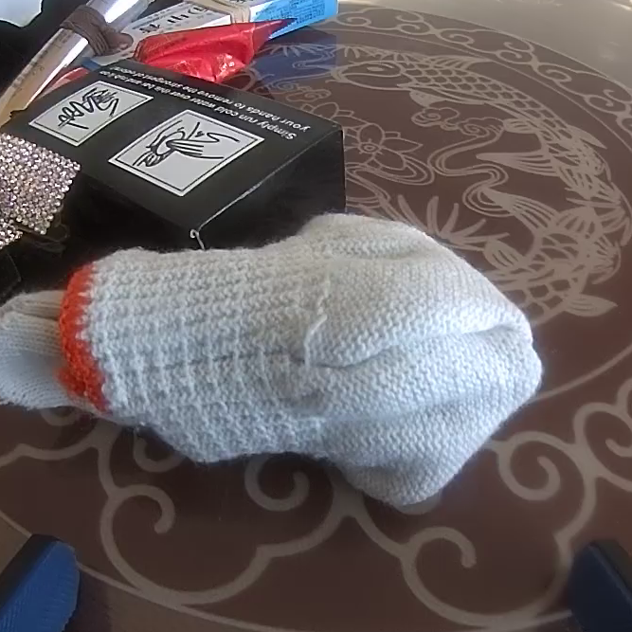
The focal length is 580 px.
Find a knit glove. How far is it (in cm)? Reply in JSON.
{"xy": [273, 354], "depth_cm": 10.1}
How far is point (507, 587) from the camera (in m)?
0.116
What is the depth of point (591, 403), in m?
0.143
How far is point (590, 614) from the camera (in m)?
0.098
